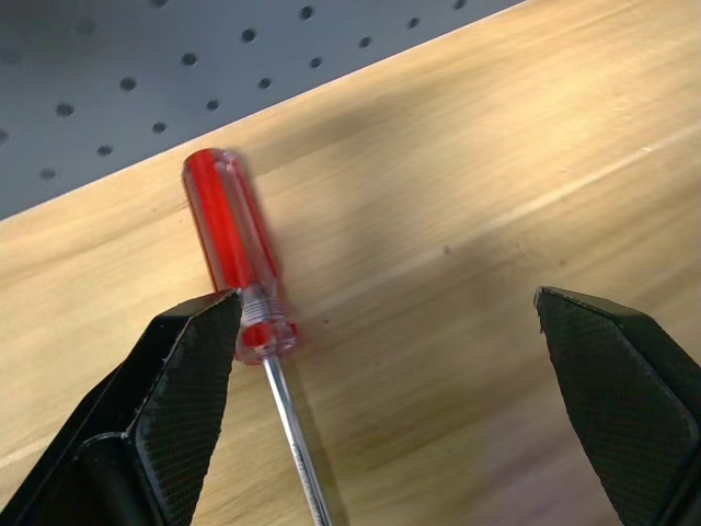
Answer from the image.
From the camera, how far is the red-handled screwdriver seen at (237, 258)?
Approximately 15.9 cm.
How far off is the spot at pixel (527, 63) from whoever took this picture?
Approximately 20.1 cm.
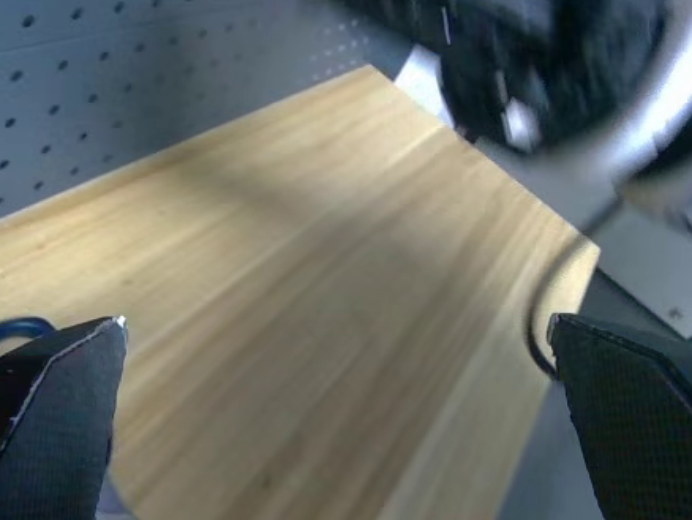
From the camera, how far is the spot at pixel (646, 421)?
Approximately 8.0 cm.
How far off is the spot at pixel (691, 364) from whoever took this picture?
Approximately 7.8 cm.
